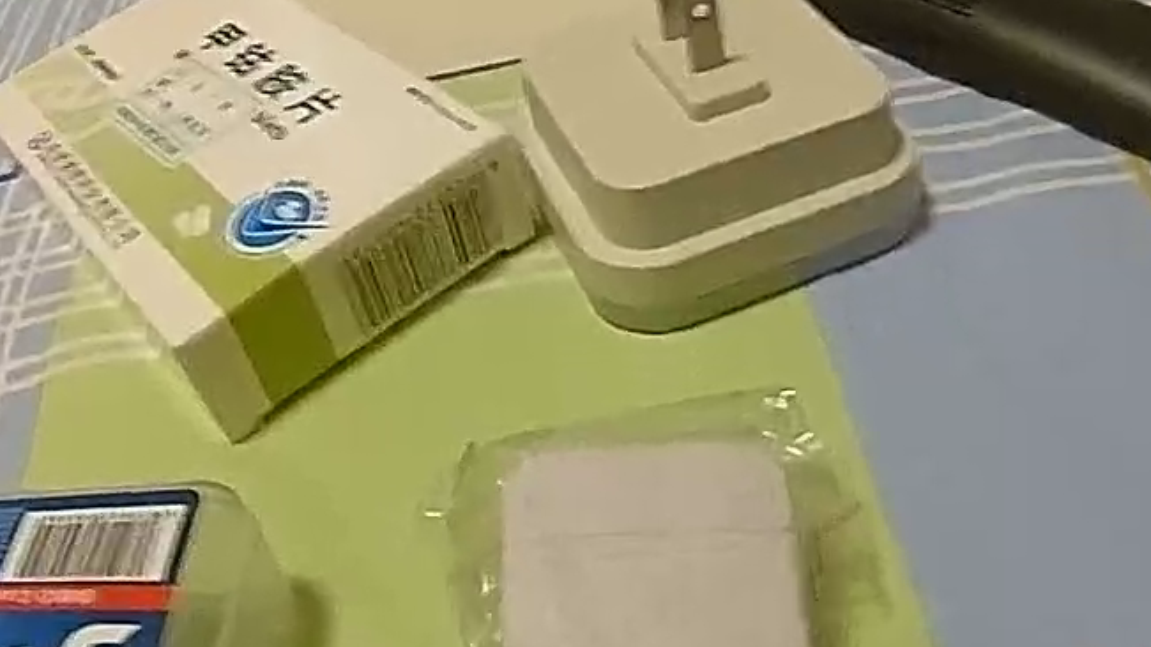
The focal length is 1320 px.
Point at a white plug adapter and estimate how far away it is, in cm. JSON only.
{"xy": [720, 152], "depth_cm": 21.4}
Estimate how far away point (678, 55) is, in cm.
22.8
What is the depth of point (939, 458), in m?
0.200
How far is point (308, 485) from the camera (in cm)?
21.3
